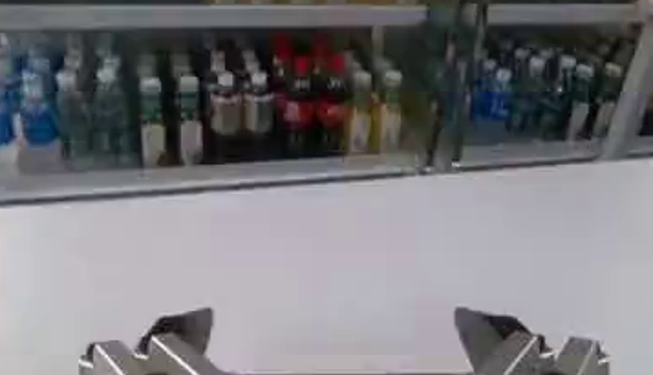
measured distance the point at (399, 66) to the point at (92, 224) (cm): 107
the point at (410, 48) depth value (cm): 132
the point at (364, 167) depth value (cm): 131
